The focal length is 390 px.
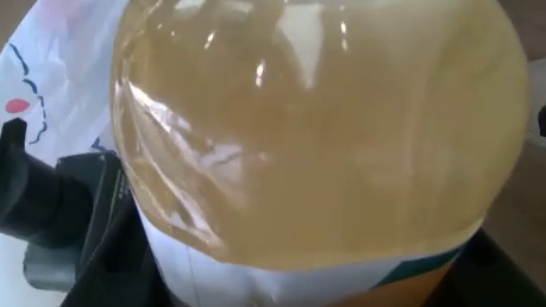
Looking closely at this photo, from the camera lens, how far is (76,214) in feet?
0.541

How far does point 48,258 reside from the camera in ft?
0.531

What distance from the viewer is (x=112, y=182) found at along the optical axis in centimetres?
17.8

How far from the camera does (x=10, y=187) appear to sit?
0.143 m

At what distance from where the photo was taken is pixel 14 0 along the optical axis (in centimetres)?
49.8

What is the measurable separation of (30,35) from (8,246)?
0.128 metres

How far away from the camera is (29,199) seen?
0.146 metres

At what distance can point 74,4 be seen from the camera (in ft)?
0.627

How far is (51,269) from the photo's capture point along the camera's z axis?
161mm

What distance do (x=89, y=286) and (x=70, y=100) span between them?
158mm

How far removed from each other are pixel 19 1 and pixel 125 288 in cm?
56.0

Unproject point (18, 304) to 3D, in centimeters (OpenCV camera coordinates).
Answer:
(-15.9, 9.4, 22.7)

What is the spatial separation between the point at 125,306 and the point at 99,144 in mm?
186

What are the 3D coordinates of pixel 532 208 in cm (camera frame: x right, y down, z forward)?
(13.5, 2.9, 21.1)

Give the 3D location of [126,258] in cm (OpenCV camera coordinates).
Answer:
(-3.3, 2.4, 8.6)

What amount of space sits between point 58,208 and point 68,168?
0.088ft

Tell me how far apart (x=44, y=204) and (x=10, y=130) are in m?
0.036

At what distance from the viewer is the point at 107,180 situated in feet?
0.579
